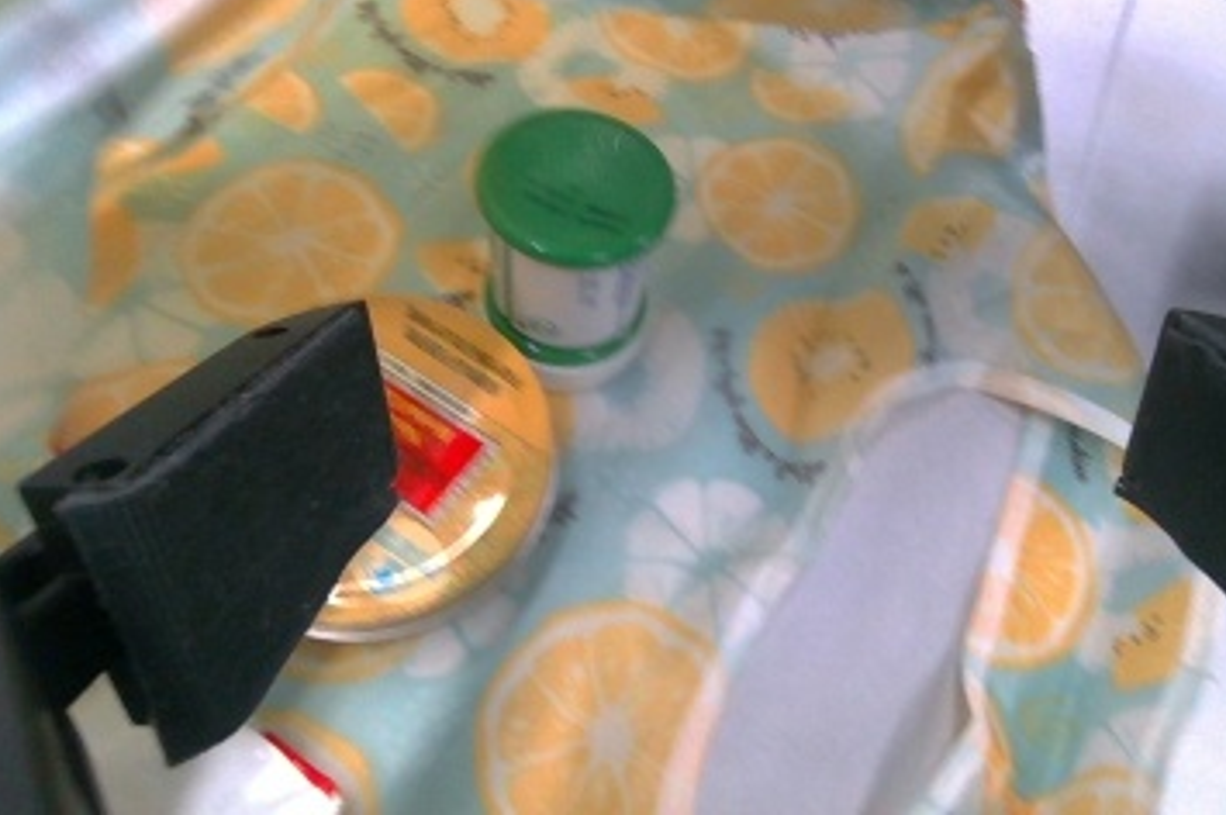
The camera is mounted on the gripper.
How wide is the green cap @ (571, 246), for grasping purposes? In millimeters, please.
The green cap @ (571, 246) has a width of 39 mm.
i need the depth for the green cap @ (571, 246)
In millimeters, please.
The green cap @ (571, 246) sits 147 mm from the camera.
